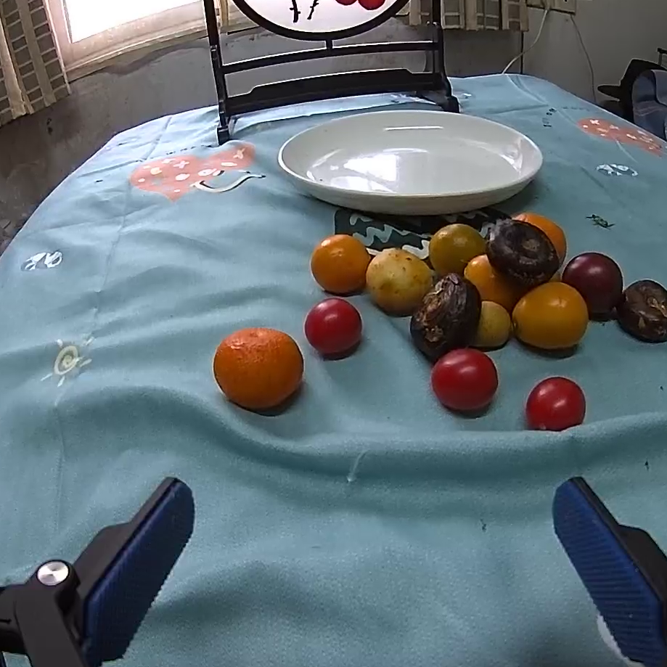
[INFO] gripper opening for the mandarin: 45 millimeters
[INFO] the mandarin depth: 203 millimeters
